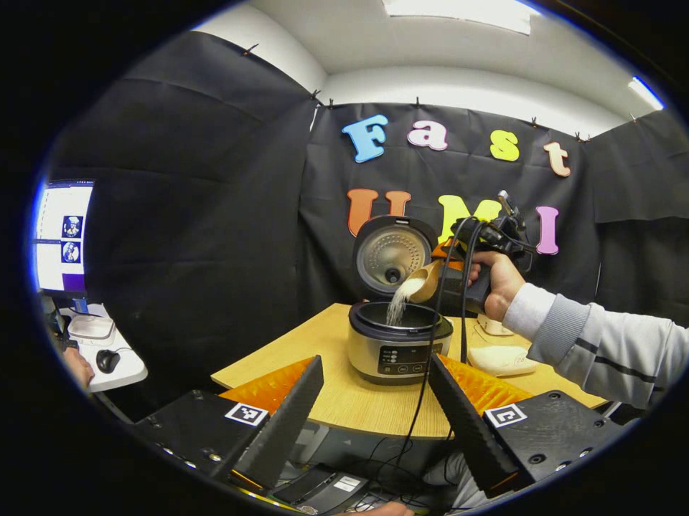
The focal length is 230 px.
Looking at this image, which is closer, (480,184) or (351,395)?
(351,395)

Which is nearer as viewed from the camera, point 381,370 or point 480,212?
point 381,370

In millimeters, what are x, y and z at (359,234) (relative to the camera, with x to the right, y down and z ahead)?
(34, -63, 545)

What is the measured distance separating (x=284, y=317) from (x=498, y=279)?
101.5 centimetres

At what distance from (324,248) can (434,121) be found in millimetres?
986

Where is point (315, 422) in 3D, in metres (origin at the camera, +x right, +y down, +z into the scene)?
(-0.067, 0.315, 0.293)

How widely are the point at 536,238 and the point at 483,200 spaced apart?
35.0cm

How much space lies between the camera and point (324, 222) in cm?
109.8

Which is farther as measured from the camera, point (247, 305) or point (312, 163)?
point (312, 163)

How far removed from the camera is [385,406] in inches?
12.84

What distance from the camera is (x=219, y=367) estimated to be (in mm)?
764

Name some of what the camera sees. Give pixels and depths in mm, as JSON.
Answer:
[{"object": "wooden table", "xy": [358, 402], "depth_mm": 343}]

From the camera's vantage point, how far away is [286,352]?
0.53 metres

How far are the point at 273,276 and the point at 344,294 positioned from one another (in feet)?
1.14

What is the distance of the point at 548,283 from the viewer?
2.518ft

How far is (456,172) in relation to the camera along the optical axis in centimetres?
94.5

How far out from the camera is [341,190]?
110.0 cm

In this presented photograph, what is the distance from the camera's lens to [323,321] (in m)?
0.80
